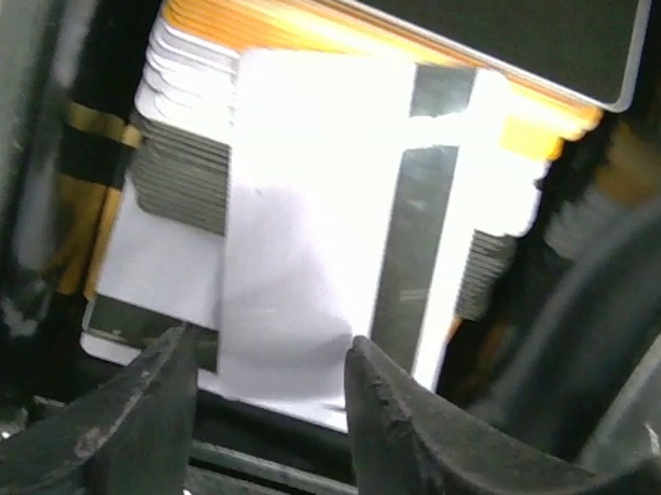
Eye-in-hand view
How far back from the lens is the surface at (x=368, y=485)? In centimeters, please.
11.7 cm

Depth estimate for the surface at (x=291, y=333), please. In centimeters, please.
15.2 cm

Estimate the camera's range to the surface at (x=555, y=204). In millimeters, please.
143 mm

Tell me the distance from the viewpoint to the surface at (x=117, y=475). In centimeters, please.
7.8 cm

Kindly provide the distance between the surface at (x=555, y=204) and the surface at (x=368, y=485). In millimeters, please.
72 mm

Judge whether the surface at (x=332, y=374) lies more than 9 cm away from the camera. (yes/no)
yes

